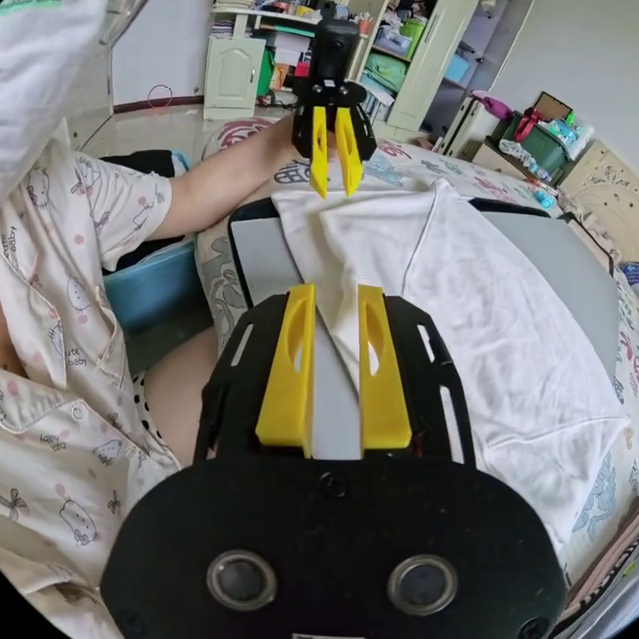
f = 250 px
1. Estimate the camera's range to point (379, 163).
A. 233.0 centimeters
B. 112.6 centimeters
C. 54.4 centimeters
C
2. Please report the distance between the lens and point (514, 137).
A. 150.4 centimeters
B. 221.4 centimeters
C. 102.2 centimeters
A
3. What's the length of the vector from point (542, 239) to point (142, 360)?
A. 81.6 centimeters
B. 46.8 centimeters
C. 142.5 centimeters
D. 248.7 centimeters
C
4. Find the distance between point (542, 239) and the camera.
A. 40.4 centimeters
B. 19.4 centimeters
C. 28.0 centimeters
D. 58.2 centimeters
D
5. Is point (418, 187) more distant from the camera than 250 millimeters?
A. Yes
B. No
A
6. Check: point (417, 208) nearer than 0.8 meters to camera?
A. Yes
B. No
A
